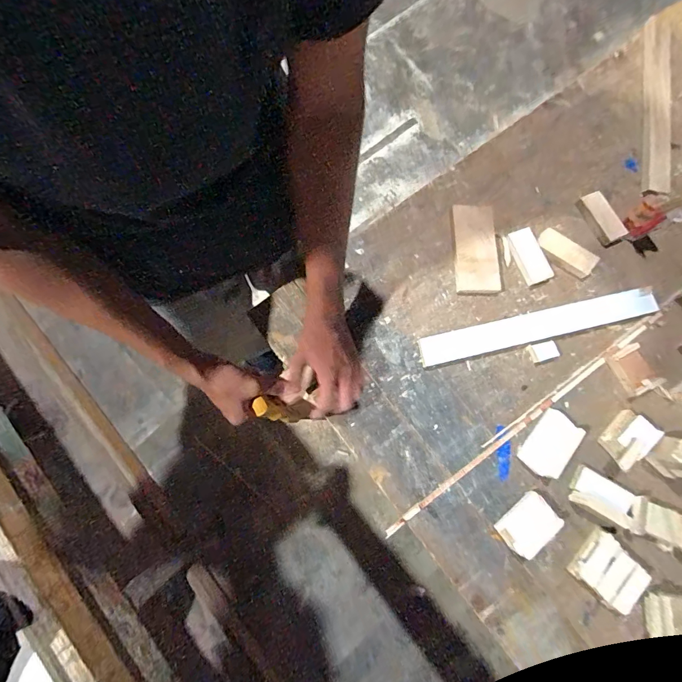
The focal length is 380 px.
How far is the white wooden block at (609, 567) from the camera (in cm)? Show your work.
Edges: (582, 546), (640, 598)
Physical size ~ 11.1 cm
Size in the image = sqrt((640 - 582)**2 + (598 - 546)**2) = 78 px
Distance = focal length * physical size / size in the image = 380 * 11.1 / 78 = 54.1 cm
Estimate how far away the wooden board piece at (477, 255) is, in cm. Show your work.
Edges: (470, 205), (480, 294)
Physical size ~ 15.4 cm
Size in the image = sqrt((480 - 470)**2 + (294 - 205)**2) = 90 px
Distance = focal length * physical size / size in the image = 380 * 15.4 / 90 = 65.0 cm
